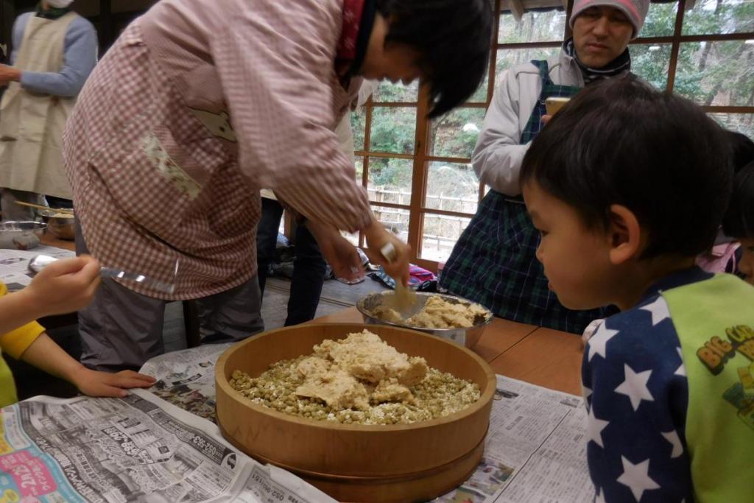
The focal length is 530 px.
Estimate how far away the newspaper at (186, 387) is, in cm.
92.6
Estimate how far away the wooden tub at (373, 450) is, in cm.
64.3
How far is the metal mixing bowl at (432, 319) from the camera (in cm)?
110.8
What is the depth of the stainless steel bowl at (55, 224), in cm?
209.4
